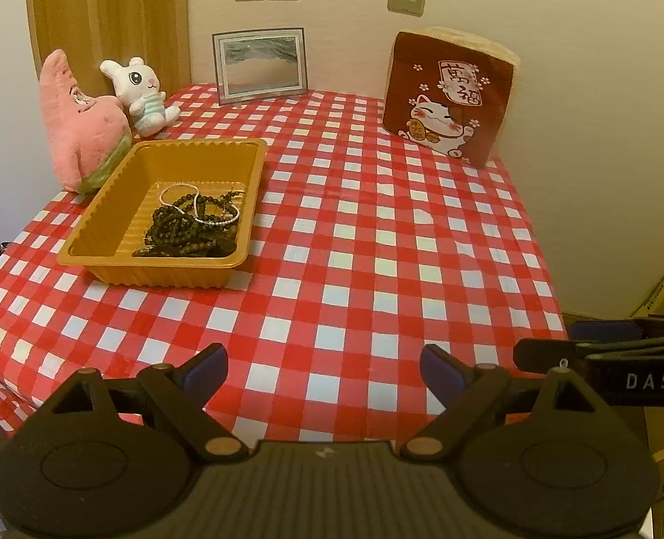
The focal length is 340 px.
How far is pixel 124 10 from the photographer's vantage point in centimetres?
43.9

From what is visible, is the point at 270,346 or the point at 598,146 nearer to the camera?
the point at 270,346

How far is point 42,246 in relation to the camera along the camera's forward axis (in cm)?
36.0

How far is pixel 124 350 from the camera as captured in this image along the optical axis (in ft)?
0.933

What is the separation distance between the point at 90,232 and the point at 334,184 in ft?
1.150

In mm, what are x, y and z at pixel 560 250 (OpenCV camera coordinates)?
(794, -63, 999)

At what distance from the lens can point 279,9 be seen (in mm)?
653

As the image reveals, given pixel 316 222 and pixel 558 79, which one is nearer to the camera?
pixel 316 222

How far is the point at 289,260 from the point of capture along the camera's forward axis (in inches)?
15.54

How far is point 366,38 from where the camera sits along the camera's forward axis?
0.688m

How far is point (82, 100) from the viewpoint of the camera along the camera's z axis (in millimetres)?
379

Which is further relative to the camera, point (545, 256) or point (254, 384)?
point (545, 256)

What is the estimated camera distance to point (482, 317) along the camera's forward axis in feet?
1.177

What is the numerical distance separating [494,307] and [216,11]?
90.7 cm

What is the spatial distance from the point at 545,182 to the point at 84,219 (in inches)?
42.41

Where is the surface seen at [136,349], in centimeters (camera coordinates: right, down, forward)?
(-18.9, 7.8, 28.8)

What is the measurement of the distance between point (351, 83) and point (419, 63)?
0.952 feet

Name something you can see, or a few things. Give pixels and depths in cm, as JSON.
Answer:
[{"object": "brown cushion", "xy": [449, 96], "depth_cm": 54.2}, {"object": "desk", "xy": [380, 257], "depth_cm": 41.1}, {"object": "jewelry", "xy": [191, 230], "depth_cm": 38.2}, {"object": "orange tray", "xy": [102, 243], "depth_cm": 34.6}, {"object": "white rabbit plush", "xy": [142, 94], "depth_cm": 51.2}, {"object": "pink star plush", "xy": [80, 124], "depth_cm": 36.8}]
